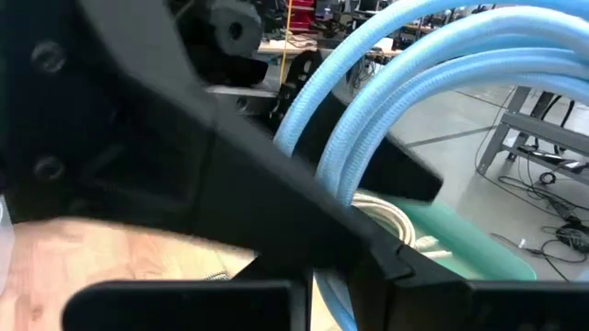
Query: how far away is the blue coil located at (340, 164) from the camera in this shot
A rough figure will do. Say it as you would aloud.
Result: Three inches
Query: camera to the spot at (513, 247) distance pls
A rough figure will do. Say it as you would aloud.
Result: Sixty-nine inches
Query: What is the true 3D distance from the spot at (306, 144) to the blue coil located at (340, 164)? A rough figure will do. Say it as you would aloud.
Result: Two inches
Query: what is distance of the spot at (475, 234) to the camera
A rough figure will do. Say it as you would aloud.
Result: Fifteen inches
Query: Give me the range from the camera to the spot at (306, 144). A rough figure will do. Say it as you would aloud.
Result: Five inches
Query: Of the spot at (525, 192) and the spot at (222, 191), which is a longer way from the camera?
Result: The spot at (525, 192)
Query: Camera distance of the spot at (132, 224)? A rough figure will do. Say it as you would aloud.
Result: Three inches
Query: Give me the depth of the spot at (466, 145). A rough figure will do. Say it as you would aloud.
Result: One hundred nineteen inches
